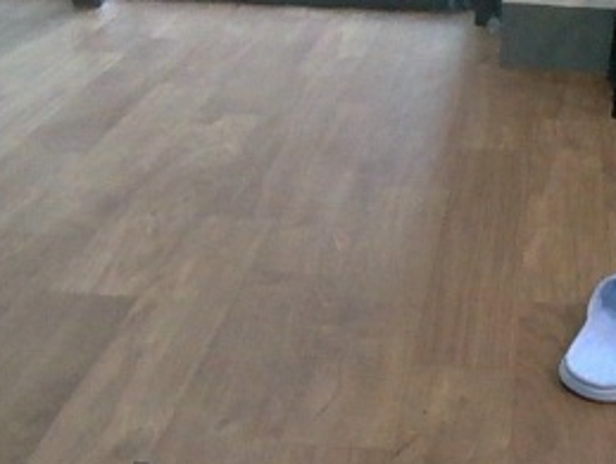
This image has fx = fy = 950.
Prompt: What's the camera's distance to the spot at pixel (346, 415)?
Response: The spot at pixel (346, 415) sits about 35 in away.

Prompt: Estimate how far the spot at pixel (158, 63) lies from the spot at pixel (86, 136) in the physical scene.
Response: Somewhere around 13 in.

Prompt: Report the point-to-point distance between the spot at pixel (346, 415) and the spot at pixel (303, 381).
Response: Roughly 3 in in a straight line.

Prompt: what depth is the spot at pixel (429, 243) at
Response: It's 46 in away.

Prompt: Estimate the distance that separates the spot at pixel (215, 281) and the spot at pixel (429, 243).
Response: Around 10 in, point to point.

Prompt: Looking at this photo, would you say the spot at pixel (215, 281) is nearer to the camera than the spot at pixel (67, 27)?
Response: Yes.

